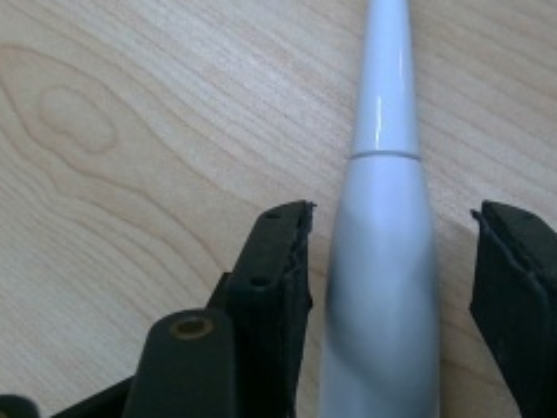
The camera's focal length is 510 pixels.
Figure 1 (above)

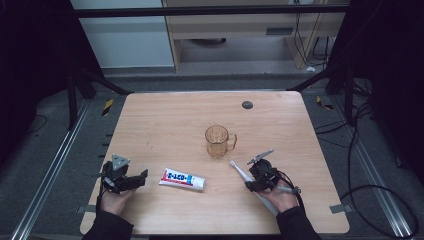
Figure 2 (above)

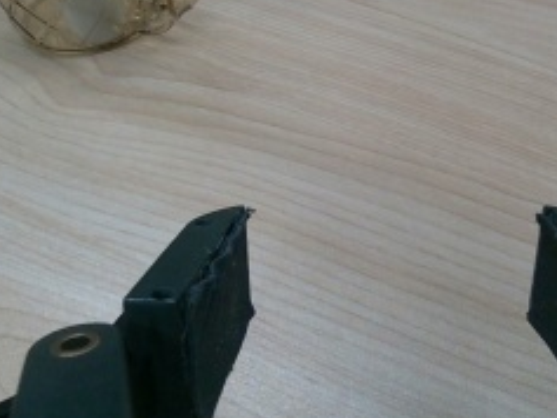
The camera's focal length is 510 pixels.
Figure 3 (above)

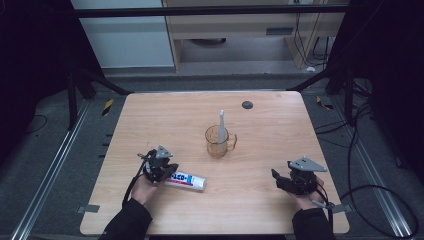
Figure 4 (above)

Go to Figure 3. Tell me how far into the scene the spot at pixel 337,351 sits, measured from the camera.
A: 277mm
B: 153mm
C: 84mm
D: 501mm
B
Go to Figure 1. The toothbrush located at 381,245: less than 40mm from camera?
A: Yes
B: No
B
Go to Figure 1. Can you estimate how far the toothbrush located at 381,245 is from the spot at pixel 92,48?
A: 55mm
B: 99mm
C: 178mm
B
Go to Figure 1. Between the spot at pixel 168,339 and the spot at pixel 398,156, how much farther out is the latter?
21mm
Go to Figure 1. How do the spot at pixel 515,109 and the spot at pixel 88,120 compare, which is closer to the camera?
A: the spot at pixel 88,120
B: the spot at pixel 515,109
B
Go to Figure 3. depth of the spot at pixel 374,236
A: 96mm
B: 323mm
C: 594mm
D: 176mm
D
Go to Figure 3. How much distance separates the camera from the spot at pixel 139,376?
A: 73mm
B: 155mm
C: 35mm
A
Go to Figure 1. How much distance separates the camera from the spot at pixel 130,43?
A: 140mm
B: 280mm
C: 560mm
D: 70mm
A
